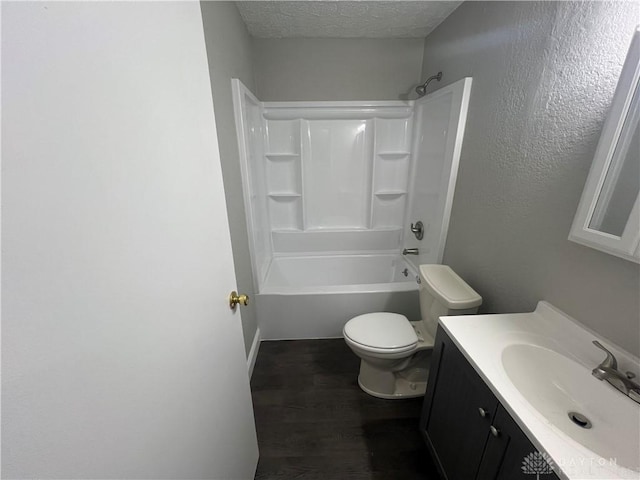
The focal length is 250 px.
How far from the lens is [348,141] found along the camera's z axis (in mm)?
2430

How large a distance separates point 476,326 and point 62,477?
1181 millimetres

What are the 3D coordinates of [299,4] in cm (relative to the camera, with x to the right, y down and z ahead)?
(-13, -146, 156)

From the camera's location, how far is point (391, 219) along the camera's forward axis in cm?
270

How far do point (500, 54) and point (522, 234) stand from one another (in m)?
0.91

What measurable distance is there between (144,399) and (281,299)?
1.49 metres

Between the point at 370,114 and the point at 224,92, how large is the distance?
1.40 metres

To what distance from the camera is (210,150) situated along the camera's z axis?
77 cm

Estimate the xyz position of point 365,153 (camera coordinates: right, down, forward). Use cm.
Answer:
(45, -85, 248)

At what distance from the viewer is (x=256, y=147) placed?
2184mm

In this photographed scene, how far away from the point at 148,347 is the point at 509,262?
4.79ft

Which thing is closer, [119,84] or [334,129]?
[119,84]

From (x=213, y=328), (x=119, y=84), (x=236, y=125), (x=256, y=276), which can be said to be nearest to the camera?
(x=119, y=84)

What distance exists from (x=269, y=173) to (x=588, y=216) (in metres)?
2.26

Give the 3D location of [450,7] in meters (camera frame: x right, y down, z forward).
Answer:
(0.83, -1.49, 1.61)

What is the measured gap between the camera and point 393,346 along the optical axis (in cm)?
139

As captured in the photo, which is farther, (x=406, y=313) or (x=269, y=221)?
(x=269, y=221)

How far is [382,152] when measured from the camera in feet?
8.02

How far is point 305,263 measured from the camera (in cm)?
272

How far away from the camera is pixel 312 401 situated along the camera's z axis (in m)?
1.56

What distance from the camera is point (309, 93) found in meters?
2.24

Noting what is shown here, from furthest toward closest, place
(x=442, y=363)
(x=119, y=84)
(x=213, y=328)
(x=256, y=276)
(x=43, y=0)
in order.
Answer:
(x=256, y=276), (x=442, y=363), (x=213, y=328), (x=119, y=84), (x=43, y=0)
